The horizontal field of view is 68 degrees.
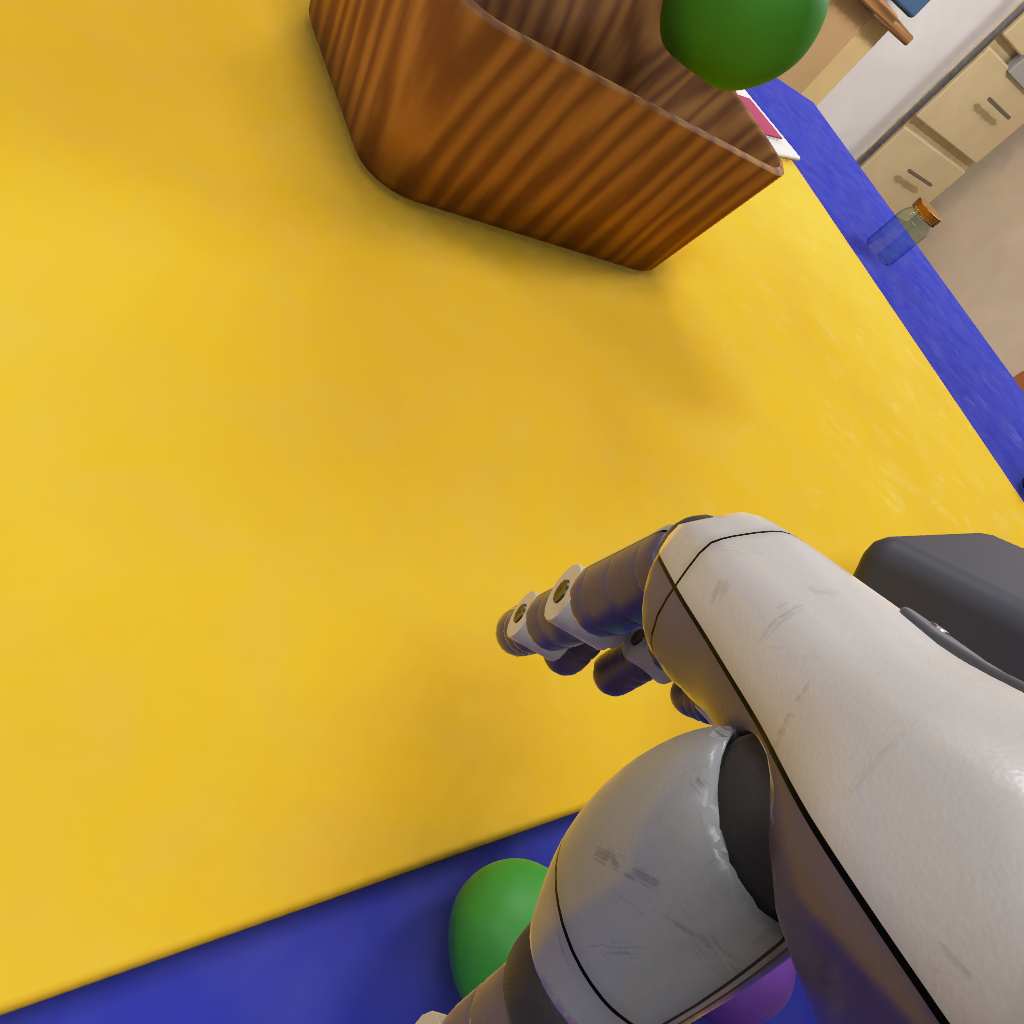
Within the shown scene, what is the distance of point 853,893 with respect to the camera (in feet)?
0.232

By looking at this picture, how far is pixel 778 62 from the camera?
0.525m

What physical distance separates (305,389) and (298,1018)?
0.296 metres

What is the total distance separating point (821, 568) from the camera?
0.114m

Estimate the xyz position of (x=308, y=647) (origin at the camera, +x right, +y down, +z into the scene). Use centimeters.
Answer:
(-9.3, 6.2, 34.2)

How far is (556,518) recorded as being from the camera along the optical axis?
48.6 cm

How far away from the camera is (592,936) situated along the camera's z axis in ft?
0.319

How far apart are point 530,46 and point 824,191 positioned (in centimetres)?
115.7

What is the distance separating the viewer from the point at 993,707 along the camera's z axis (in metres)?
0.078

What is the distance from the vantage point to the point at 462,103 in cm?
50.4

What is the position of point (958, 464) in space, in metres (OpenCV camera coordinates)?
(0.600, -0.064, 1.009)

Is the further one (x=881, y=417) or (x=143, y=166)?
(x=881, y=417)

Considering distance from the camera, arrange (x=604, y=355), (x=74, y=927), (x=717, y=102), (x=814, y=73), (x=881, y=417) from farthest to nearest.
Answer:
(x=814, y=73) → (x=881, y=417) → (x=717, y=102) → (x=604, y=355) → (x=74, y=927)

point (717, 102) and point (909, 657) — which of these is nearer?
point (909, 657)

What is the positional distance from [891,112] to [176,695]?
460.7 cm

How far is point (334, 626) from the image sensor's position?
35.5 centimetres

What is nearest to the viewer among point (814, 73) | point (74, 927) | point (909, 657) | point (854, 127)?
point (909, 657)

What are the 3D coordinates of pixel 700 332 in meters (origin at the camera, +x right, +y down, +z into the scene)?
(0.191, -0.182, 0.759)

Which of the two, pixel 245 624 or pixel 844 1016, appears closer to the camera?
pixel 844 1016

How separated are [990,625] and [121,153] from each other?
578 mm

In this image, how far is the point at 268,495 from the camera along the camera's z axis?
1.220ft

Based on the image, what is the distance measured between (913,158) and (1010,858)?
201.35 inches

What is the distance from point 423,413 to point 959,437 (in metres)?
0.925
